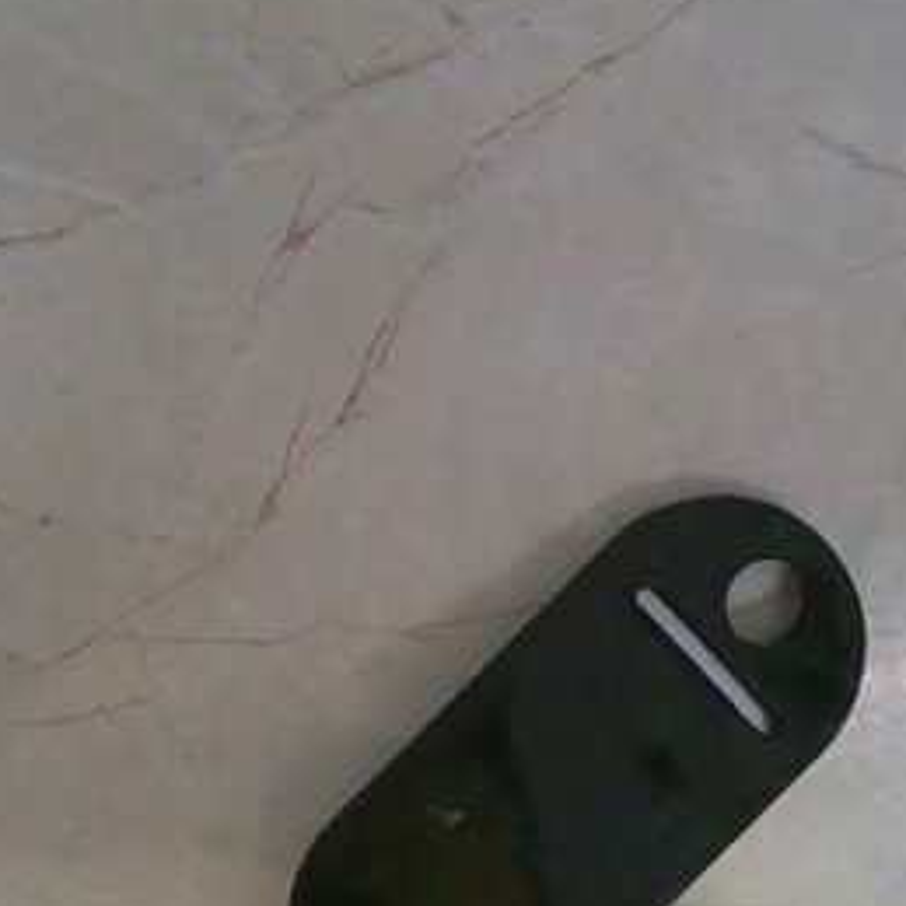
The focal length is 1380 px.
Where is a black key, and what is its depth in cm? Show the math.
Pixel: (599, 739)
Edge pixels: (477, 673), (687, 883)
Size in the image = √((687 - 477)² + (883 - 673)²) = 297 px
Physical size ≈ 2.2 cm
Distance = focal length × physical size / size in the image = 1380 × 2.2 / 297 = 10.2 cm
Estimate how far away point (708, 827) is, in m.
0.099
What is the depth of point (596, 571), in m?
0.096
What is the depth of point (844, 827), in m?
0.105
